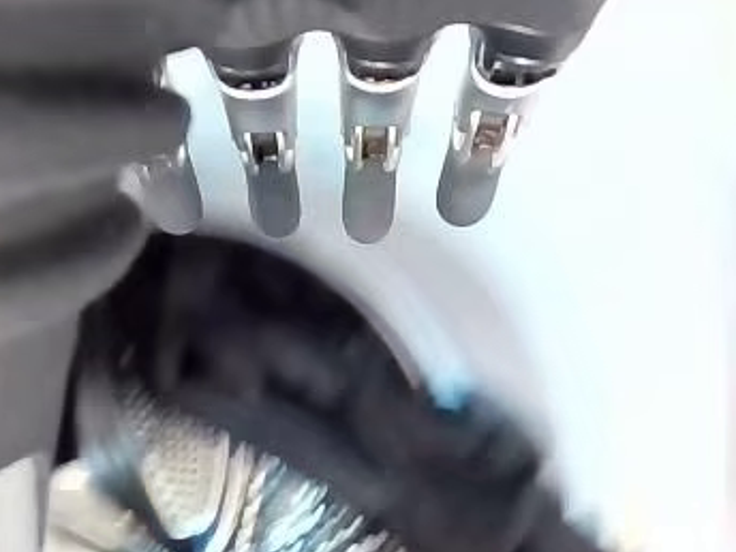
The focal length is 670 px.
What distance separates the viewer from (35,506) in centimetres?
7.1

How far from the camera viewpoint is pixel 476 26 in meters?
0.09

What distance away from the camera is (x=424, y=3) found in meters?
0.08

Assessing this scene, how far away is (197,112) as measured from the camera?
0.21 m

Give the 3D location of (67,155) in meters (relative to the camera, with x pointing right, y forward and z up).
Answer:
(-0.024, 0.053, 0.009)

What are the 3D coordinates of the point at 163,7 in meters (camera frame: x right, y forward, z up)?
(-0.017, 0.058, 0.021)

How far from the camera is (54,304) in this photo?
0.188 ft

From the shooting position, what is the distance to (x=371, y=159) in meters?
0.15

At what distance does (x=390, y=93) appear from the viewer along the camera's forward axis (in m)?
0.13

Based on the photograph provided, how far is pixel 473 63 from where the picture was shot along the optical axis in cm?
11.7

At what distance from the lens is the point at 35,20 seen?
0.05 m

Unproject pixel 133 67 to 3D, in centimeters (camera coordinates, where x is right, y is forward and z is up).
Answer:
(-1.9, 5.7, 1.7)
